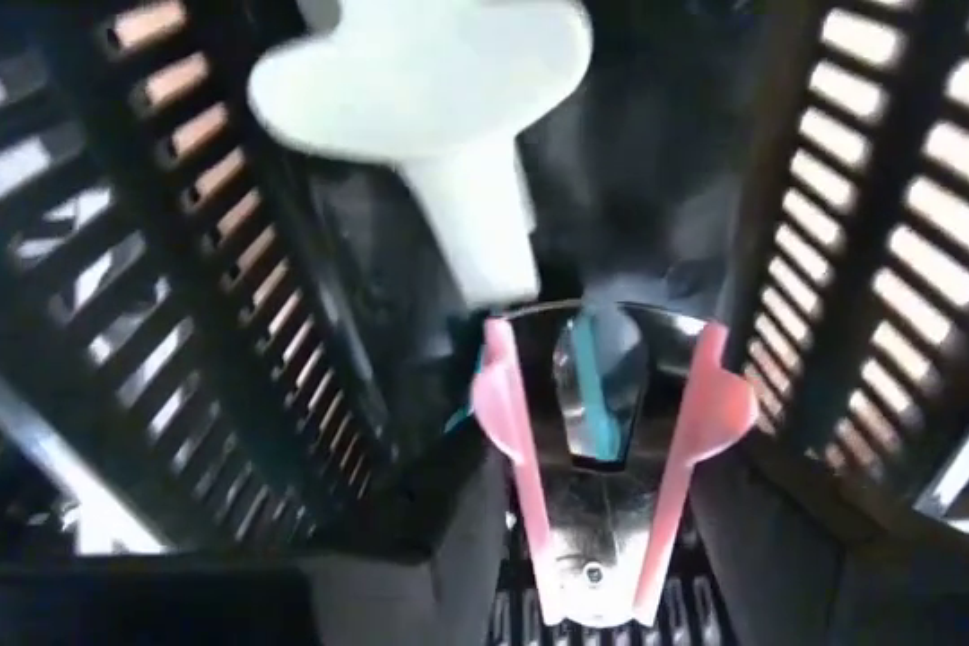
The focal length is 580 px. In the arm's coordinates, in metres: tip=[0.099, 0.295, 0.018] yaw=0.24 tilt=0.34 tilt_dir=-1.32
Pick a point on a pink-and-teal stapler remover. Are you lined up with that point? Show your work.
Pink-and-teal stapler remover: at (596, 447)
Spot straight below the gripper: (605, 421)
Gap right in the picture ≈ -0.004 m
Gap up in the picture ≈ 0.010 m (measured in the arm's xy plane; from this camera angle, the point appears below the landing spot)
Picture right, in the arm's axes = (cos(yaw), sin(yaw)) = (cos(0.24), sin(0.24)) = (0.971, 0.238)
Picture up, in the arm's axes = (-sin(yaw), cos(yaw)) = (-0.238, 0.971)
Move = gap right × picture right + gap up × picture up = -0.004 × (0.971, 0.238) + 0.010 × (-0.238, 0.971) = (-0.006, 0.009) m
Target = tip + move = (0.099, 0.295) + (-0.006, 0.009) = (0.093, 0.304) m
Length of the move = √((-0.006)² + 0.009²) = 0.011 m
Lined up (within 0.02 m)? 0.011 < 0.02, so yes
